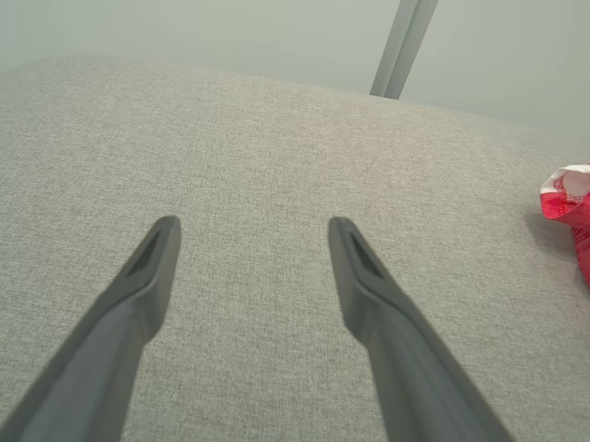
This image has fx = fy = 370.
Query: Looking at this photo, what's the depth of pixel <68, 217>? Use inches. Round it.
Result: approx. 8 inches
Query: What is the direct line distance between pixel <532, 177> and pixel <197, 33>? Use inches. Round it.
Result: approx. 25 inches
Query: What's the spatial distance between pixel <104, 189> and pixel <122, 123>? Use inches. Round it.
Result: approx. 4 inches
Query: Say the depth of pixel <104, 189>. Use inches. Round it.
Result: approx. 9 inches
